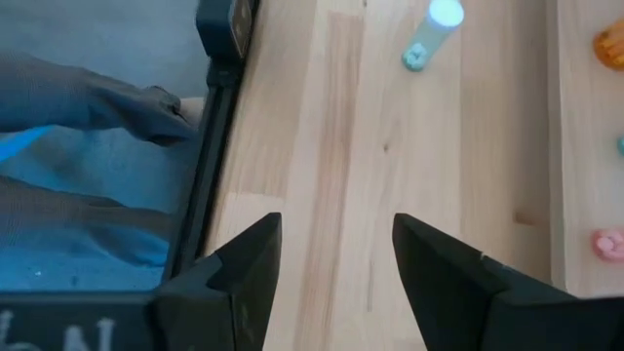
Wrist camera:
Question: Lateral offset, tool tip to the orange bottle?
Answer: Right 222 millimetres.

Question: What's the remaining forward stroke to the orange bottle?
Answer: 170 millimetres.

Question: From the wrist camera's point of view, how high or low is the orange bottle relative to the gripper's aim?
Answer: Up 70 millimetres.

